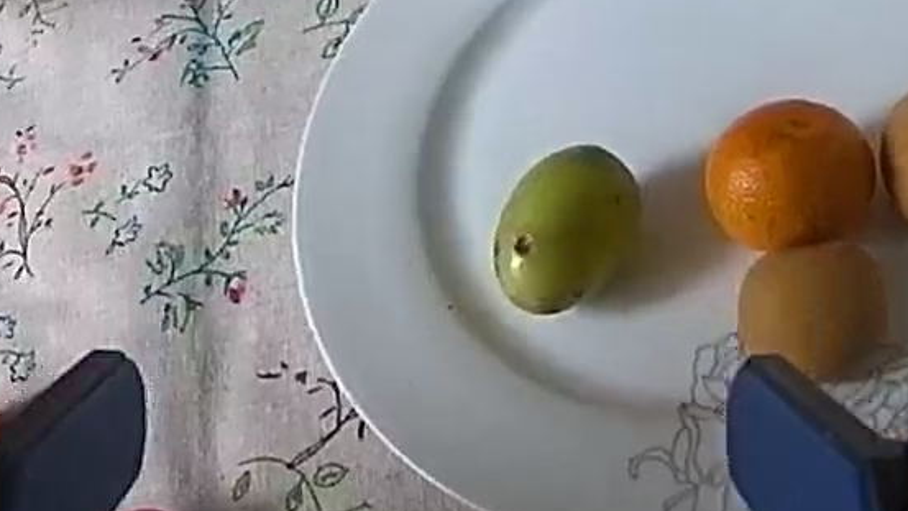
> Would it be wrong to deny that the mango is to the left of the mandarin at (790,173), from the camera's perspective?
yes
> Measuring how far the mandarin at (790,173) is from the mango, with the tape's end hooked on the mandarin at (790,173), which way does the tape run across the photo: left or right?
left
